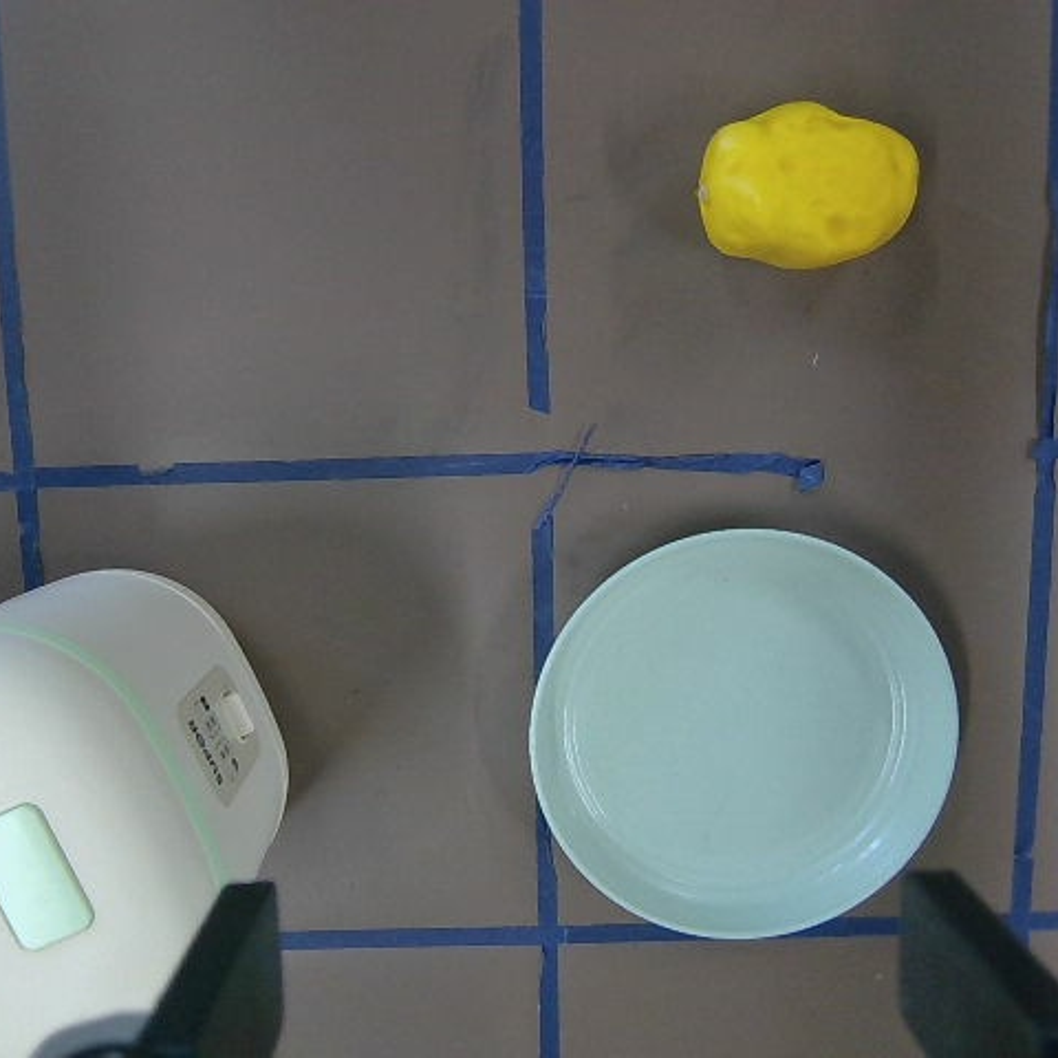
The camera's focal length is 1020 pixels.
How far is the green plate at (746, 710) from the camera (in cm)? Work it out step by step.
Actual size ≈ 20.1 cm
Edge pixels: (532, 733), (957, 733)
Size in the image = 957 − 532 = 425 px
Distance from the camera = focal length × actual size ÷ size in the image = 1020 × 20.1 ÷ 425 = 48.2 cm
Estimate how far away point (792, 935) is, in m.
0.516
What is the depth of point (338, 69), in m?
0.456
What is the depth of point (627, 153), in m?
0.461
